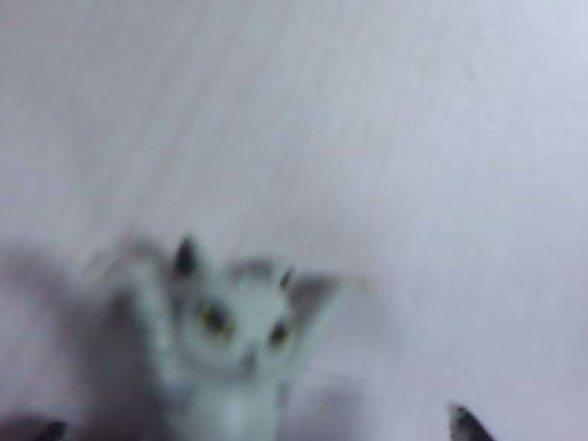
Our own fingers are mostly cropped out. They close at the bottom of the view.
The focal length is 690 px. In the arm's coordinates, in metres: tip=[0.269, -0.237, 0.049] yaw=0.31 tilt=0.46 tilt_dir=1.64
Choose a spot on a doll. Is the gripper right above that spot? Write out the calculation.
Doll: pixel (218, 380)
Spot straight below the gripper: (261, 418)
Error right in the picture ≈ -0.006 m
Error up in the picture ≈ 0.006 m
Picture right, in the arm's axes = (cos(yaw), sin(yaw)) = (cos(0.31), sin(0.31)) = (0.952, 0.305)
Picture up, in the arm's axes = (-sin(yaw), cos(yaw)) = (-0.305, 0.952)
Move = error right * picture right + error up * picture up = -0.006 * (0.952, 0.305) + 0.006 * (-0.305, 0.952) = (-0.008, 0.004) m
New position = tip + move = (0.269, -0.237) + (-0.008, 0.004) = (0.261, -0.233) m
Length of the move = sqrt((-0.008)^2 + 0.004^2) = 0.009 m
Lined up (within 0.02 m)? 0.009 < 0.02, so yes
